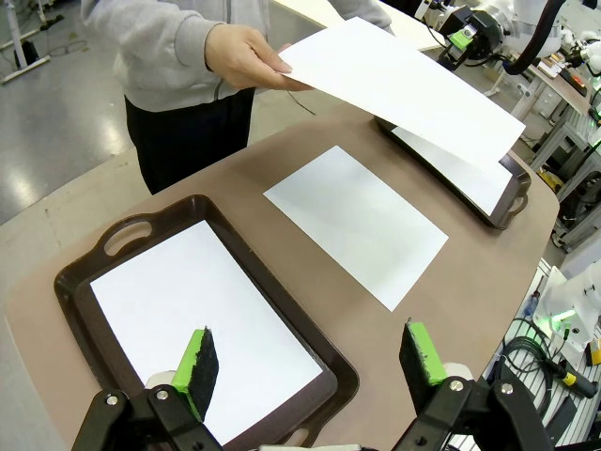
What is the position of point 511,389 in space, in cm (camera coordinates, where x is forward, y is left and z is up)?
(8.2, -6.6, -5.0)

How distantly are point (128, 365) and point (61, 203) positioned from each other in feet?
4.93

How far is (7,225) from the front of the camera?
52.41 inches

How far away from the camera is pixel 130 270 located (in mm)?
465

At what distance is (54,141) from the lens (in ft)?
5.50

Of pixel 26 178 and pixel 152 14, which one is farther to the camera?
pixel 26 178

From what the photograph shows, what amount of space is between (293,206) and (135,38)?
38.6cm

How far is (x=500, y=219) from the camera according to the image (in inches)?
26.18

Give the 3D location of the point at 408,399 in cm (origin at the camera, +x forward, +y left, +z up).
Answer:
(44.0, -16.2, -25.2)

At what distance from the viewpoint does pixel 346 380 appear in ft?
1.40

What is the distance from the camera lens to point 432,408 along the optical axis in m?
0.08

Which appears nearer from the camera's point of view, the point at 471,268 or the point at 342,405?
the point at 342,405

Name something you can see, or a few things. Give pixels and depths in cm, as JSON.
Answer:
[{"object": "tray", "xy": [84, 273], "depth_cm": 44.3}]

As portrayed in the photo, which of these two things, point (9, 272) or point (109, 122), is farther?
point (109, 122)

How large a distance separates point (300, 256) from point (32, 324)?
1.476 feet

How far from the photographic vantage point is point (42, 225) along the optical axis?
1.38 metres

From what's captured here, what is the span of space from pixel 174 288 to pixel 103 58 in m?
2.69

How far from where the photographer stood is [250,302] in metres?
0.48
